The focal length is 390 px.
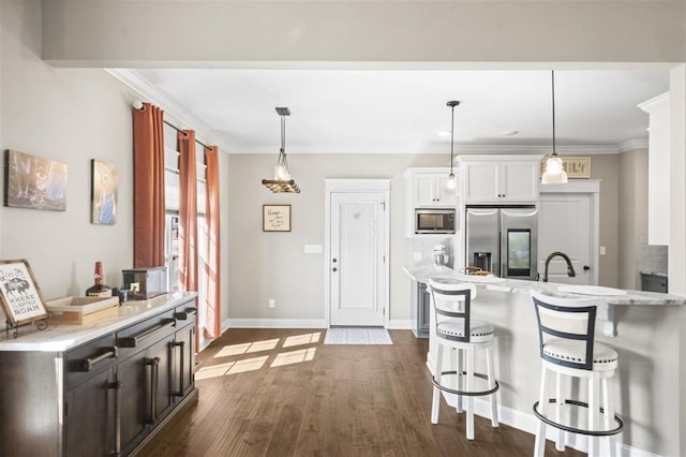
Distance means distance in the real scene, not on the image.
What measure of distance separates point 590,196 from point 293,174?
4461 millimetres

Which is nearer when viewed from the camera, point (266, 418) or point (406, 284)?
point (266, 418)

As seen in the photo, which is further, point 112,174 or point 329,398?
point 329,398

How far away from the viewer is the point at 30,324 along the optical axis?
6.84 ft

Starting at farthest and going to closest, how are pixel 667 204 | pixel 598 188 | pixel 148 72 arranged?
pixel 598 188, pixel 148 72, pixel 667 204

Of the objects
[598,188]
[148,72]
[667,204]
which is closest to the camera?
[667,204]

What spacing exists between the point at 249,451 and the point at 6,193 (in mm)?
2137

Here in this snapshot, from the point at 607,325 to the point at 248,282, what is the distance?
15.3ft

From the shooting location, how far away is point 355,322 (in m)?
5.92

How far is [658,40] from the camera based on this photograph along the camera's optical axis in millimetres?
2309

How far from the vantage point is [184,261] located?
4.05 metres

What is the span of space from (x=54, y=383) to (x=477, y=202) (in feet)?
15.5

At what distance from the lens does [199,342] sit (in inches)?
184

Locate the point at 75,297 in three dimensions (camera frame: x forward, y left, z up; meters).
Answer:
(2.42, 1.68, -0.43)

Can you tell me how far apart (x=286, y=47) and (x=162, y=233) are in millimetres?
2042

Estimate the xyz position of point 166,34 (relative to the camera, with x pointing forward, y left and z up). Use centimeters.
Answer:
(236, 108, 118)

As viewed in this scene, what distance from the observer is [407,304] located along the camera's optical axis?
5922 mm

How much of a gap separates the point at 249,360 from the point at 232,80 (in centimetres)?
301

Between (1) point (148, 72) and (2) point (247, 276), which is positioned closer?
(1) point (148, 72)

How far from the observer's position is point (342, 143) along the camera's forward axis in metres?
5.70

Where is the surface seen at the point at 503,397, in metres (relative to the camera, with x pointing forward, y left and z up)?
(3.04, -1.26, -1.33)

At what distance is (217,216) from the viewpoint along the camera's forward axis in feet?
16.5

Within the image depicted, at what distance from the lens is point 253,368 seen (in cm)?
419
